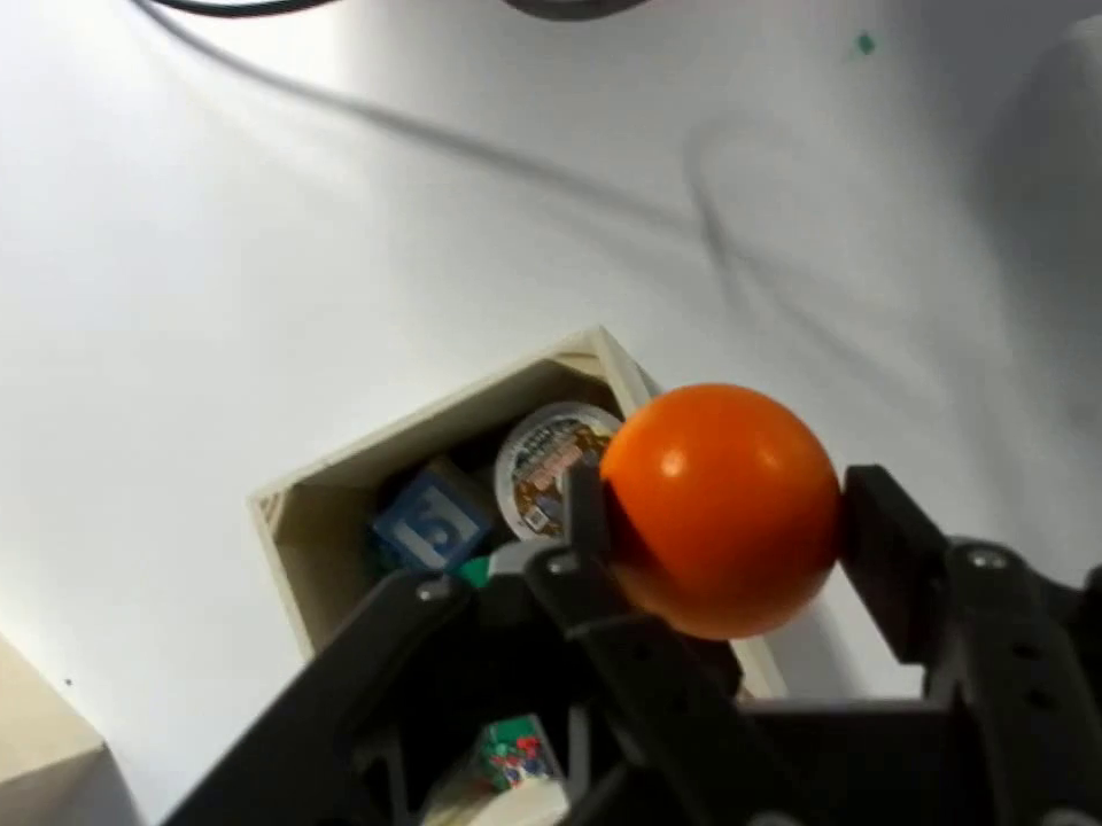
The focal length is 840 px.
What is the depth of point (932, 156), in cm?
29.5
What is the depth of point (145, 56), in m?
0.38
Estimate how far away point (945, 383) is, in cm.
28.7
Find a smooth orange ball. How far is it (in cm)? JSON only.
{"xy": [721, 511], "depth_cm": 14.8}
